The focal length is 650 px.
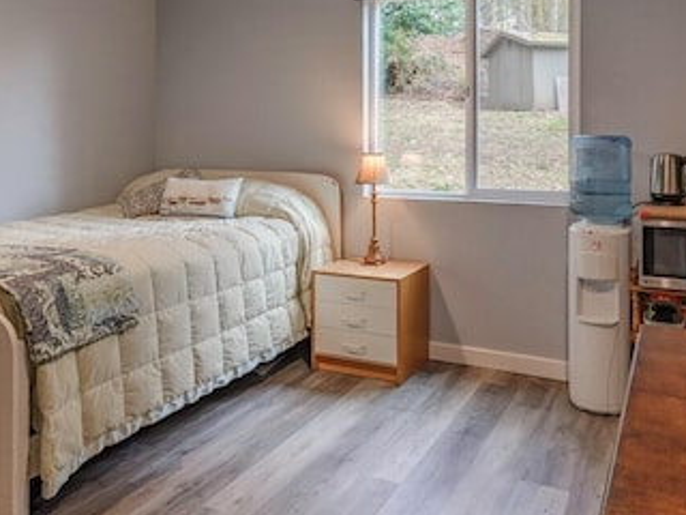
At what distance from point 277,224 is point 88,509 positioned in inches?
65.1

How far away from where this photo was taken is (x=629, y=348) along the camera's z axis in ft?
9.75

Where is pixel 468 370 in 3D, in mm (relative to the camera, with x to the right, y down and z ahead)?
(694, 601, 3605)

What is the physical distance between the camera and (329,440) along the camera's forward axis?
9.24 ft

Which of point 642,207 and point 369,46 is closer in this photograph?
point 642,207

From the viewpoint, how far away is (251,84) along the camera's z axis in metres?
4.12

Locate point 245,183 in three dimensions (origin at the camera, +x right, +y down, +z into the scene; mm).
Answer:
(-570, -449, 3820)

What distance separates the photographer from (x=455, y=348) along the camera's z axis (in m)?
3.70

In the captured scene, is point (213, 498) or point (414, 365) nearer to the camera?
point (213, 498)

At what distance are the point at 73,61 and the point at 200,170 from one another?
101 centimetres

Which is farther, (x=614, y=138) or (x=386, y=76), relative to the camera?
(x=386, y=76)

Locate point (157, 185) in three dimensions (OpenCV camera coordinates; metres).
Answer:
(-1.12, -0.45, 3.96)

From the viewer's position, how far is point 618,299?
9.53 feet

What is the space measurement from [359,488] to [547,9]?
2.49 meters

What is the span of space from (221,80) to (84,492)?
106 inches

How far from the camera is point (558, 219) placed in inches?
131

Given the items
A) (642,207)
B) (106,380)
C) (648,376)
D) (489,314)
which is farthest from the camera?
(489,314)

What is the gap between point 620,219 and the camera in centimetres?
300

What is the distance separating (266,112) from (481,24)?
146cm

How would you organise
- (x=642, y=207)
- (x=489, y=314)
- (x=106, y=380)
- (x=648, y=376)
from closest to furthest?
(x=648, y=376) → (x=106, y=380) → (x=642, y=207) → (x=489, y=314)

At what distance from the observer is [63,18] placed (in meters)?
3.84

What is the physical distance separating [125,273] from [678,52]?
8.75ft
